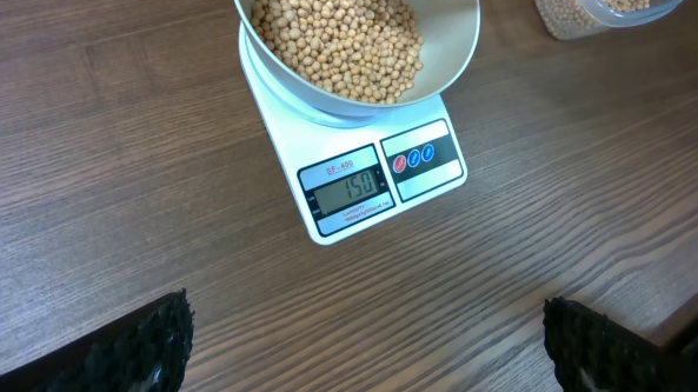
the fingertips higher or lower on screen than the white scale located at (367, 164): lower
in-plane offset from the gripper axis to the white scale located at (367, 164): 7 mm left and 51 mm down
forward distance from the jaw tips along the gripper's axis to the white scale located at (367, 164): 212 mm
